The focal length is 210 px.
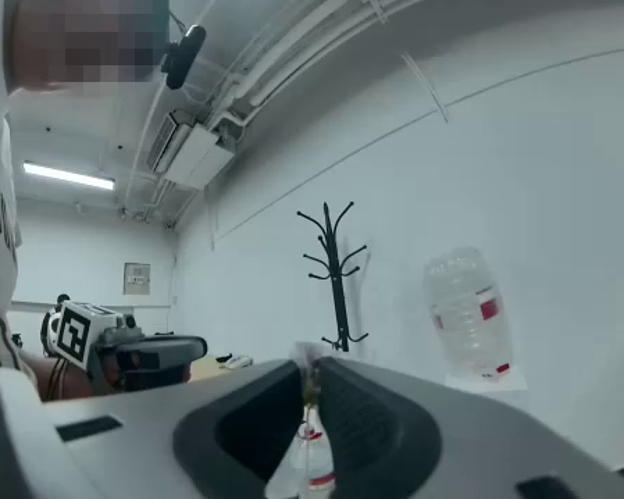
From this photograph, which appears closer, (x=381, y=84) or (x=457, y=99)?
(x=457, y=99)

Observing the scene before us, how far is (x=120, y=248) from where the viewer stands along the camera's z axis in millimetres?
3022

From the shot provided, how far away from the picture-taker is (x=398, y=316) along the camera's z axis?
103.0cm

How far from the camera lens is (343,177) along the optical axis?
1.38m

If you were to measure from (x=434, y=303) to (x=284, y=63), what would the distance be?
1769 mm

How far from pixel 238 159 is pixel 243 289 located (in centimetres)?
163.0

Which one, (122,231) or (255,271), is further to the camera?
(122,231)

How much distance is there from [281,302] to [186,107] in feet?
7.41

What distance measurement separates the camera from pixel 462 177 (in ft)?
2.94

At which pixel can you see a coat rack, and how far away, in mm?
(335, 270), 1039 mm

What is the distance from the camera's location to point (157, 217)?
3628 mm

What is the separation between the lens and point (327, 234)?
109.7cm

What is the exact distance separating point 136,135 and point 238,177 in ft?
5.16

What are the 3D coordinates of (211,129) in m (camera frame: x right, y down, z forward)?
(-0.971, -1.174, 1.782)

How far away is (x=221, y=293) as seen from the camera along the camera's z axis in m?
2.27

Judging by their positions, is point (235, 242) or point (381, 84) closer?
point (381, 84)

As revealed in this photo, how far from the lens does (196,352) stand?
217mm

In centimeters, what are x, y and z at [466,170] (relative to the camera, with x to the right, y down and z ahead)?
(76.9, -39.8, 88.3)

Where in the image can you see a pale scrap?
(302, 356)
